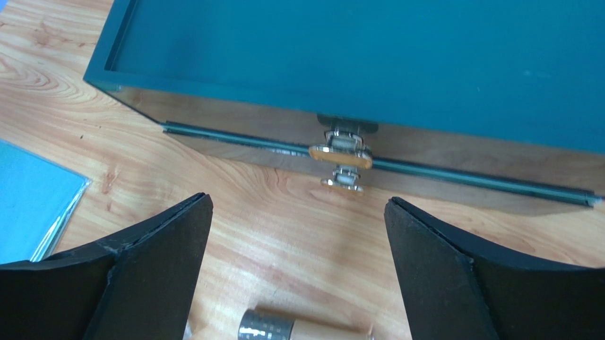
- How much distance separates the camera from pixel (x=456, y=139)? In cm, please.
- The camera is 15 cm from pixel (x=456, y=139).
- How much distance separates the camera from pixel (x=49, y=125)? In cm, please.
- The camera is 40 cm from pixel (x=49, y=125).
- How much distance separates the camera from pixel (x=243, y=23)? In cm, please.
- The camera is 18 cm from pixel (x=243, y=23).
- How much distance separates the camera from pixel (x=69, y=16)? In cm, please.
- The camera is 44 cm from pixel (x=69, y=16).
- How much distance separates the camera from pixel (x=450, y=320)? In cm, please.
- The camera is 8 cm from pixel (x=450, y=320).
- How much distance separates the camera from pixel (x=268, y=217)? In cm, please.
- The camera is 31 cm from pixel (x=268, y=217).
